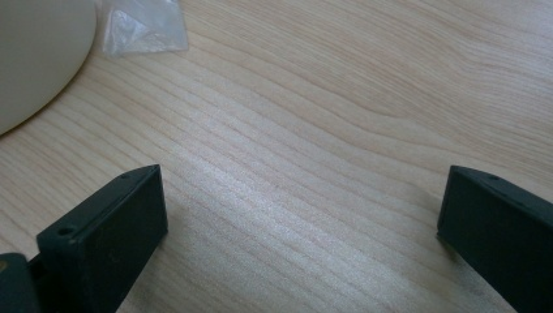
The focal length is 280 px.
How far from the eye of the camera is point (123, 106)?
11.9 centimetres

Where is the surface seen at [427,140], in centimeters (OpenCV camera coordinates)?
(6.0, -0.6, 11.1)

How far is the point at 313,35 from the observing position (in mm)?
136

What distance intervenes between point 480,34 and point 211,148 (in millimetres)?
138

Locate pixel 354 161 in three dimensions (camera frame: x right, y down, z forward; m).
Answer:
(0.030, 0.002, 0.108)

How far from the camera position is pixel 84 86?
0.408ft

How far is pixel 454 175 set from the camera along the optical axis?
75 millimetres

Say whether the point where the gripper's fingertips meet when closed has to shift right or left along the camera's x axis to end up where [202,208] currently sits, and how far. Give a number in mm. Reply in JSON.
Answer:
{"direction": "left", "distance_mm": 35}

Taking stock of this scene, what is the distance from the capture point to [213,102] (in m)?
0.12

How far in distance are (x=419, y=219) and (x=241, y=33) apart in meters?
0.11

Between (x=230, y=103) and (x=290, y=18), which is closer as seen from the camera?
(x=230, y=103)

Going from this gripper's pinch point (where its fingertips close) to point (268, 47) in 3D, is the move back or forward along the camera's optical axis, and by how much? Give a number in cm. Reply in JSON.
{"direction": "forward", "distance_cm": 2.1}

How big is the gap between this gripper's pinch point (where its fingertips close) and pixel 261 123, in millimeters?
25

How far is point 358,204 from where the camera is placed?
0.329ft

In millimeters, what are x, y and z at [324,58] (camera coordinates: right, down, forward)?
(22, -45, 130)

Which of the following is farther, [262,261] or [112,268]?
[262,261]

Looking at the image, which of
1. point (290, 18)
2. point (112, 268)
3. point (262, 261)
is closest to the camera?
point (112, 268)

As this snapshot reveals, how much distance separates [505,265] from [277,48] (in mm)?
114

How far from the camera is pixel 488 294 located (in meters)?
0.09

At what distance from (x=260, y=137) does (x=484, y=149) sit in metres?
0.09

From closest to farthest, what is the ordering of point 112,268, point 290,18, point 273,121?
1. point 112,268
2. point 273,121
3. point 290,18

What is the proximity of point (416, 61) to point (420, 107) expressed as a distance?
0.083 ft

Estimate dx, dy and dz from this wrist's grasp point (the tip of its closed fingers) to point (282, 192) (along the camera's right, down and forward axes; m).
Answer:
(-0.007, 0.006, -0.010)

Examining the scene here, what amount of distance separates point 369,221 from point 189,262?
62mm

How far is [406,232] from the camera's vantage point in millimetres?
96

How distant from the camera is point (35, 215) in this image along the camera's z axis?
0.10 m

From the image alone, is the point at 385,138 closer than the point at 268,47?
Yes
